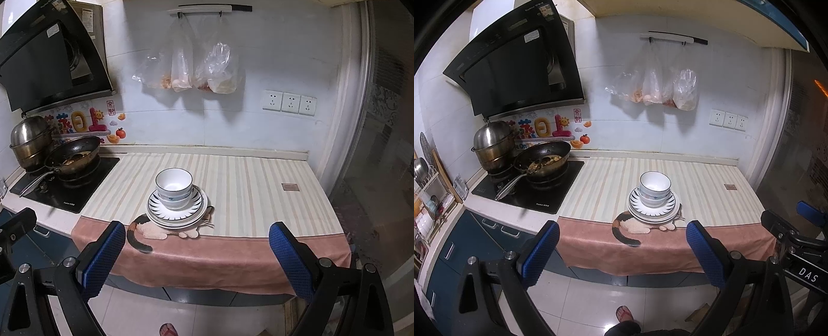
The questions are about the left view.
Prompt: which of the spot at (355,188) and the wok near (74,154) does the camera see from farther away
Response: the wok near (74,154)

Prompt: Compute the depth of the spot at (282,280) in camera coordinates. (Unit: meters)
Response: about 0.494m

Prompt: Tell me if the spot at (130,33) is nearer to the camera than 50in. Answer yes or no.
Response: yes

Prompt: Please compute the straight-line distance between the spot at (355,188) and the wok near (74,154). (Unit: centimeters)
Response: about 141.1cm

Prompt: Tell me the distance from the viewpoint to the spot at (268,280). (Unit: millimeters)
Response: about 503mm

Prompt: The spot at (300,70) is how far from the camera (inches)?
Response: about 26.5in

